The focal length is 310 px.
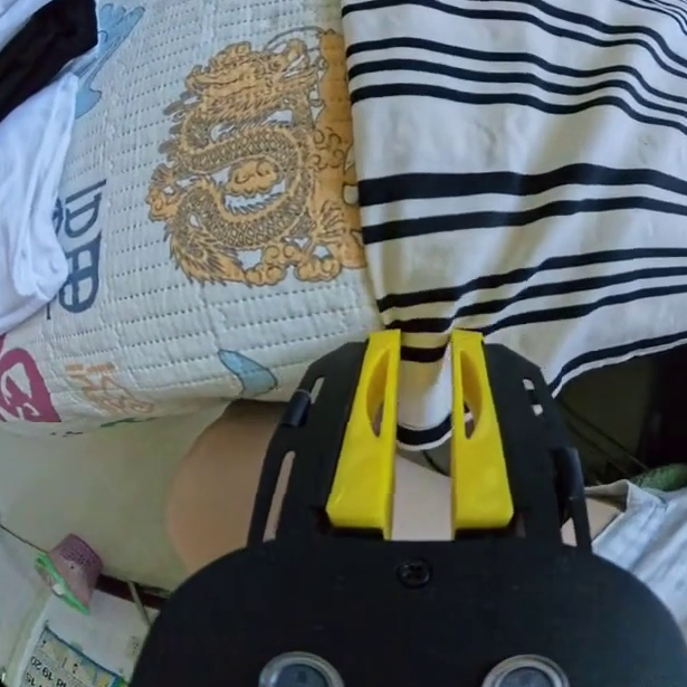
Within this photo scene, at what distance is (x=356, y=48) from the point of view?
11.2 cm

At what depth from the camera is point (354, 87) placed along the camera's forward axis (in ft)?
0.39

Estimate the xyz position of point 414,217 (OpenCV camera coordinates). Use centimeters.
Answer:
(3.1, -5.9, 13.6)

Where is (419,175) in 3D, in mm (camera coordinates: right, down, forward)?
(32, -77, 129)

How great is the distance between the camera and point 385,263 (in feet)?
0.47

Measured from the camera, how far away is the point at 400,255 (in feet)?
0.47

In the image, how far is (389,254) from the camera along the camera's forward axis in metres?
0.14

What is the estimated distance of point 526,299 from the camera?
0.497 feet

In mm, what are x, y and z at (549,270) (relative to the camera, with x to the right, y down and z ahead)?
(111, -40, 144)

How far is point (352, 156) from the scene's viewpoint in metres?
0.14

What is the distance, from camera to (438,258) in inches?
5.49

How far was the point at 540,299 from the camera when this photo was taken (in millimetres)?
150
